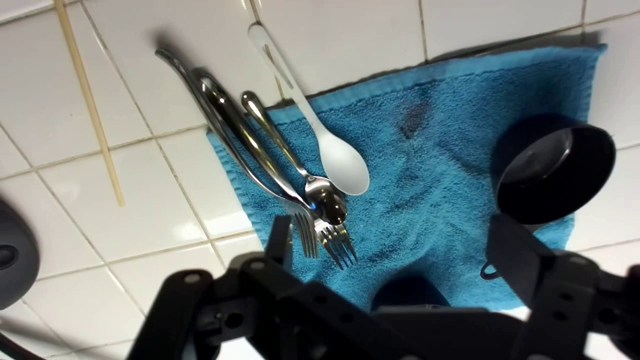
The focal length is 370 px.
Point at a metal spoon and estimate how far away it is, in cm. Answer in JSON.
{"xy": [325, 199], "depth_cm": 31.9}
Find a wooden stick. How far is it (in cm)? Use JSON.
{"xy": [63, 16], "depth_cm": 25.3}
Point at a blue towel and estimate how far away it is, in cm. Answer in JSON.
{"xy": [423, 118], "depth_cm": 28.3}
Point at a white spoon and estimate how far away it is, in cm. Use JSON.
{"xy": [341, 158], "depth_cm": 29.8}
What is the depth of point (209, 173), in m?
0.32
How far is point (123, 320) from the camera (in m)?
0.41
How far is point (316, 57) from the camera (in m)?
0.27
